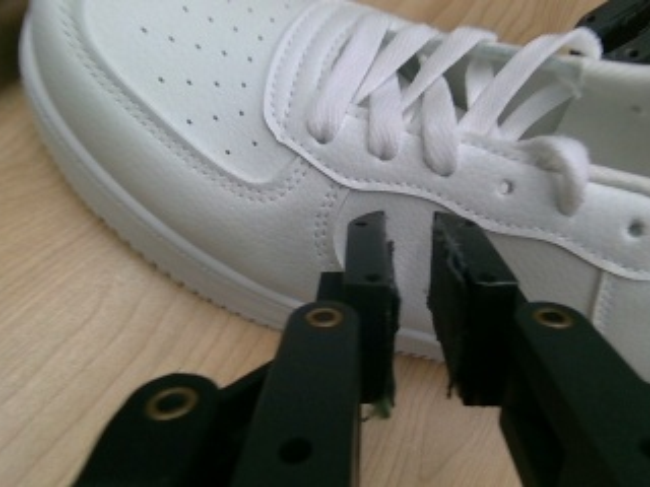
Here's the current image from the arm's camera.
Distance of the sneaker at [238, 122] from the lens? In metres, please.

0.121 m

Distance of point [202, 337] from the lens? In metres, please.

0.152 m

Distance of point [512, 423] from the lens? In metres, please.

0.072 m

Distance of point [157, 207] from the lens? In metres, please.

0.132 m

